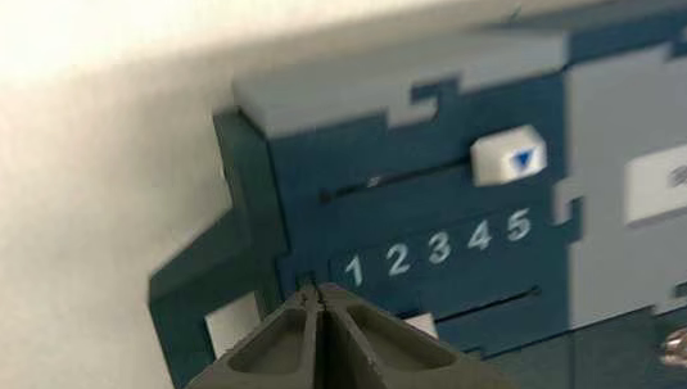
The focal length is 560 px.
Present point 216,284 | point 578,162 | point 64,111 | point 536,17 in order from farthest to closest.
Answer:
point 536,17 → point 64,111 → point 578,162 → point 216,284

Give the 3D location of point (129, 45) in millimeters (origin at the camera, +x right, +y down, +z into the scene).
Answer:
(-89, -62, 224)

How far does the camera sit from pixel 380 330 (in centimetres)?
10.6

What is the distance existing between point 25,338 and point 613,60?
0.869 ft

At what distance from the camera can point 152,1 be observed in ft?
0.730

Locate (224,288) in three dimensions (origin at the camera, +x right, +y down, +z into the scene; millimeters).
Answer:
(-38, 30, 172)

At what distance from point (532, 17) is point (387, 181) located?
121 mm

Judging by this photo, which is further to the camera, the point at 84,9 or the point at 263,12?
the point at 263,12

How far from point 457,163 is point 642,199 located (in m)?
0.078

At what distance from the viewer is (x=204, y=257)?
178mm

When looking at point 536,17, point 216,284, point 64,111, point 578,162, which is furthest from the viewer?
point 536,17

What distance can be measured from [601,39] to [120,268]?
0.695 feet

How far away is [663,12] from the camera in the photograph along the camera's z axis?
0.194m

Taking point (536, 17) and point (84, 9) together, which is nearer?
point (84, 9)

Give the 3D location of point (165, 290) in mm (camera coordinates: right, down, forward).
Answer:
(-56, 30, 168)

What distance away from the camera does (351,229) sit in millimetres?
180

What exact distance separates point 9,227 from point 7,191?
0.053 ft

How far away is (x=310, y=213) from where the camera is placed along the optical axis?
174 millimetres

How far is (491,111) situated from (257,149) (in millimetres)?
76

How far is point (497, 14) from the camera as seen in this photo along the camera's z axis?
0.886 feet

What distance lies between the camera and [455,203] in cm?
18.9

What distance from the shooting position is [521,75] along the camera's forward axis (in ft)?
0.601
